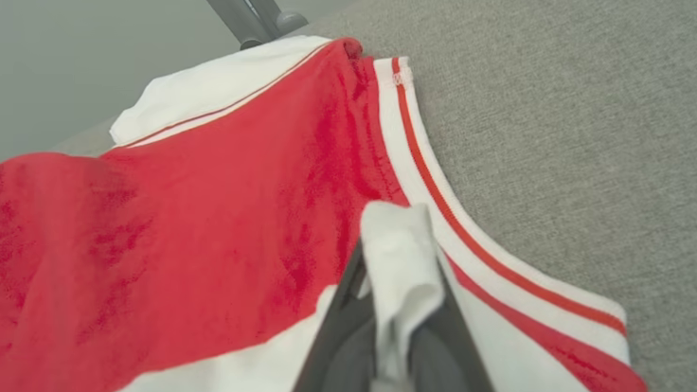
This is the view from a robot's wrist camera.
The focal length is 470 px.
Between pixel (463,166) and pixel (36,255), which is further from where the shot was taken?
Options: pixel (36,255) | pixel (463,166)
pixel (36,255)
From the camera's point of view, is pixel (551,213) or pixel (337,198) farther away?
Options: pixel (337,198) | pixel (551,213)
pixel (337,198)
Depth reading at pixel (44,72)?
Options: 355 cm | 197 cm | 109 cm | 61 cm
61 cm
